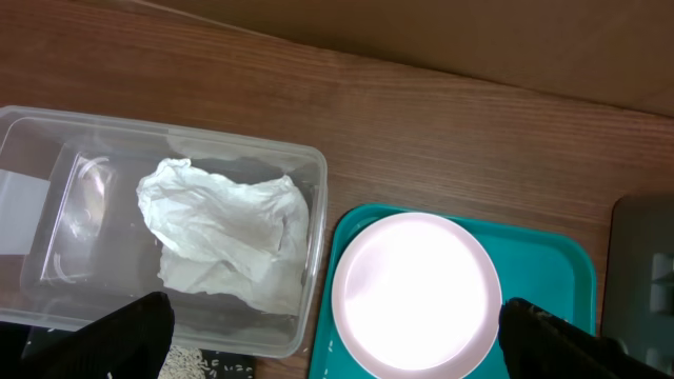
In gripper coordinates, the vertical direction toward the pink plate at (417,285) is down.
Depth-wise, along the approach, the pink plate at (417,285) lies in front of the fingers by 24 cm.
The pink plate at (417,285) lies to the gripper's right.
